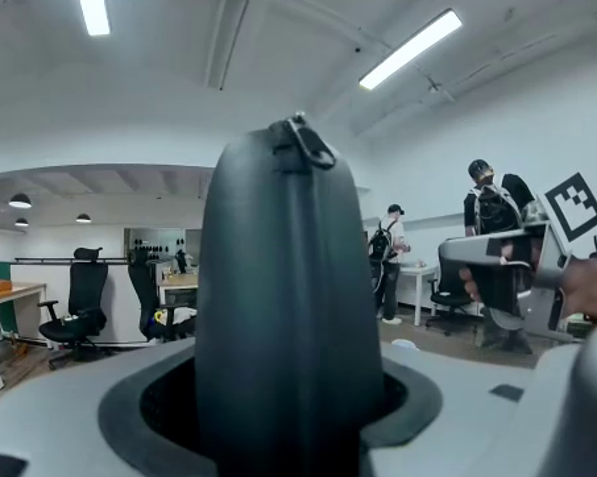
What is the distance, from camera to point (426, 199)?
277.9 centimetres

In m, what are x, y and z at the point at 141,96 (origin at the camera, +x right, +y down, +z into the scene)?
(-1.932, -1.841, 1.751)

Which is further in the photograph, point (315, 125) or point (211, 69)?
point (315, 125)

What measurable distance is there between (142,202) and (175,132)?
314.5cm

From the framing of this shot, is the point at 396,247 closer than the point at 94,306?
No

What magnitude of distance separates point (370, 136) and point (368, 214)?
1448 millimetres

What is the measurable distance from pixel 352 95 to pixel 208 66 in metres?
1.972

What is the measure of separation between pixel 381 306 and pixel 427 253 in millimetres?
1098

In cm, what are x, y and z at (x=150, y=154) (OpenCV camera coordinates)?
(-168.6, -99.3, 184.3)

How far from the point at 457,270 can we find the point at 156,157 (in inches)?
157.00

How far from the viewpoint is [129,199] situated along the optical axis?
12.681 ft

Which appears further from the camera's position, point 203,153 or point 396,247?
point 396,247

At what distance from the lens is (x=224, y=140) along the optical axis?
7.491ft

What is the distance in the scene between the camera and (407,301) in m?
3.213

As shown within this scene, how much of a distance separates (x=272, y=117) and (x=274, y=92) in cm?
46.7

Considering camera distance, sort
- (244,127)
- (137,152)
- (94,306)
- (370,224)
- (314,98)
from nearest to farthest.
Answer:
1. (94,306)
2. (137,152)
3. (244,127)
4. (314,98)
5. (370,224)

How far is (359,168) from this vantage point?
11.045 ft

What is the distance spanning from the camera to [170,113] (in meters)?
1.949

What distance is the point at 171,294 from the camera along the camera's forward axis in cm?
202.6

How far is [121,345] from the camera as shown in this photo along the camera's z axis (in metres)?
1.466

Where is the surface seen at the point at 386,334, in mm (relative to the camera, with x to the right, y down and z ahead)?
(346, 365, 705)

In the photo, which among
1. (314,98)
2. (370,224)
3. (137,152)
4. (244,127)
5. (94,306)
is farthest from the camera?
(370,224)

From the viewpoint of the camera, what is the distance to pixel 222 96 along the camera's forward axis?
89.53 inches
